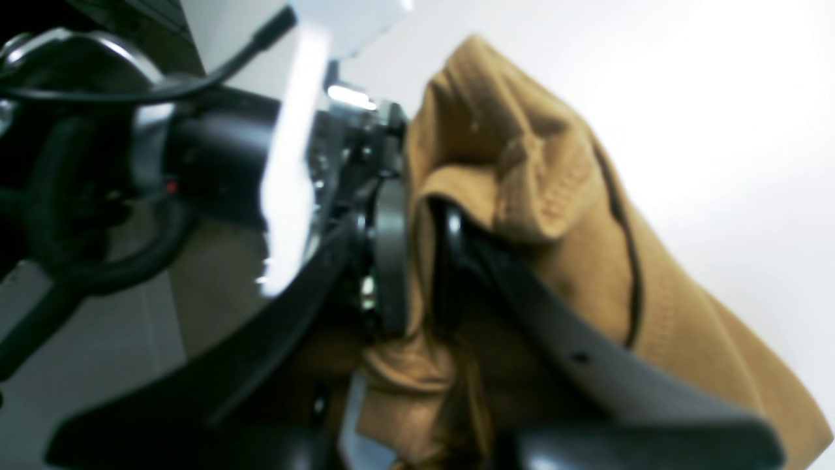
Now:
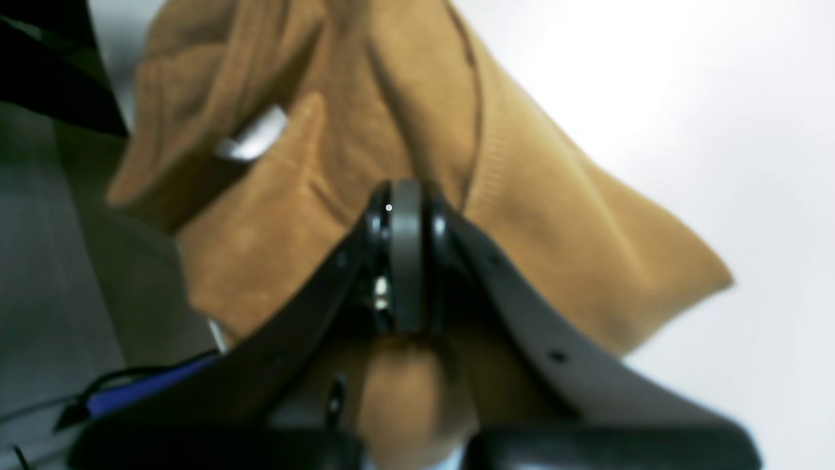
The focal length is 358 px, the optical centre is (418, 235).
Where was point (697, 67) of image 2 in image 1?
[833, 228]
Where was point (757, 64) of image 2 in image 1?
out of view
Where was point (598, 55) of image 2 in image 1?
[725, 214]
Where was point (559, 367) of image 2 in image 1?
on the gripper
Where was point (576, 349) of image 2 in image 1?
on the gripper
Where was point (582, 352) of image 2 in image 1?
on the gripper
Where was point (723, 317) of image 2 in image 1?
out of view
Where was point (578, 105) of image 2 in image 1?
[708, 261]
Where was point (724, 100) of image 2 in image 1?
out of view
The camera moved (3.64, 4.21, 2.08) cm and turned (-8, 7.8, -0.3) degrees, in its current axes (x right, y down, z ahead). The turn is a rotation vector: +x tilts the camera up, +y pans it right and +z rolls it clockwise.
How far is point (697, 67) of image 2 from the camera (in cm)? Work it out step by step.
Same point in image 1: (833, 228)
Lens distortion: too large to triangulate
Depth ≈ 13.6 cm
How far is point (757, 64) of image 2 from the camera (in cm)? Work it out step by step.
Same point in image 1: out of view, so can't triangulate
Depth ≈ 13.2 cm
